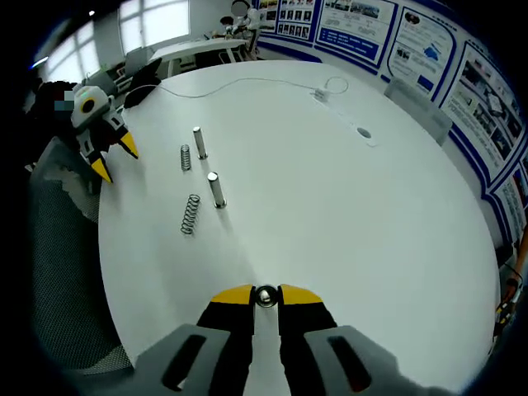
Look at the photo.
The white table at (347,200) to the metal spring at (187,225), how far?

9.1 inches.

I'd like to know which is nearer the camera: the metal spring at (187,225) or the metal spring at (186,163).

The metal spring at (187,225).

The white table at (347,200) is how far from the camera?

9.8 inches.

